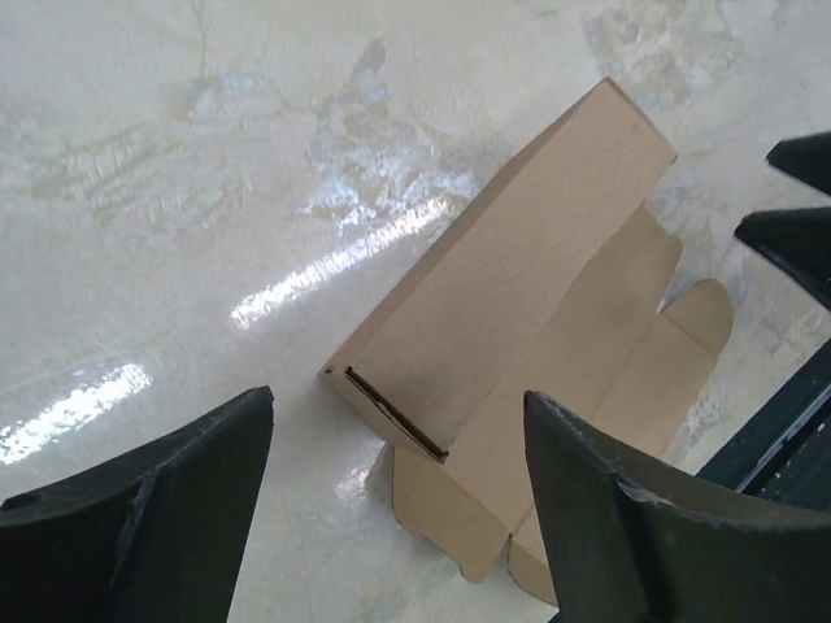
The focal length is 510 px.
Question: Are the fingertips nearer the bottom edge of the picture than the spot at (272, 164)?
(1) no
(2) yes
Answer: 2

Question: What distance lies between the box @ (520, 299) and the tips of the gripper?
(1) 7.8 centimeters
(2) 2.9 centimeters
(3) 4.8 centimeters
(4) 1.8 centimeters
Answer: 1

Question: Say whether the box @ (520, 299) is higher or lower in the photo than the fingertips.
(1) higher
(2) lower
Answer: 1

